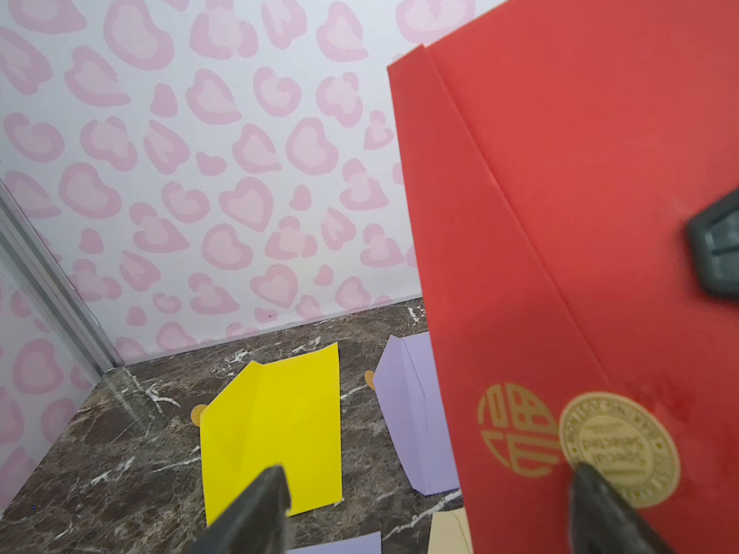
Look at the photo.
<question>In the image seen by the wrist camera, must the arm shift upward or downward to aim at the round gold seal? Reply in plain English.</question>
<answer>The gripper should go up.</answer>
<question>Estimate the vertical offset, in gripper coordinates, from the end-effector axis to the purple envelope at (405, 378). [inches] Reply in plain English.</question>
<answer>The up/down offset of the purple envelope at (405, 378) from the tool axis, in gripper coordinates, is 9.4 inches down.</answer>
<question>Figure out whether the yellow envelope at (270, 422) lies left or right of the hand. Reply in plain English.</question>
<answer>My answer: left.</answer>
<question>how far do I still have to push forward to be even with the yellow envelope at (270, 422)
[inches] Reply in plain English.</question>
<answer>The yellow envelope at (270, 422): 10.4 inches.</answer>
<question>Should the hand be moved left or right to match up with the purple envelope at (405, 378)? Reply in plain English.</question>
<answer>Left, judging by the image.</answer>
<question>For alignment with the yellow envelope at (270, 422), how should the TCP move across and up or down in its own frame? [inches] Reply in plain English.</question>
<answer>It's 7.2 inches left and 10.5 inches down in the gripper's frame.</answer>
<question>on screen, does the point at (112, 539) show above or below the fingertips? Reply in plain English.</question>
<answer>The point at (112, 539) appears below the fingertips in the frame.</answer>
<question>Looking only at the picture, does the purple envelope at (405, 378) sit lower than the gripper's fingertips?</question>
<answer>No.</answer>
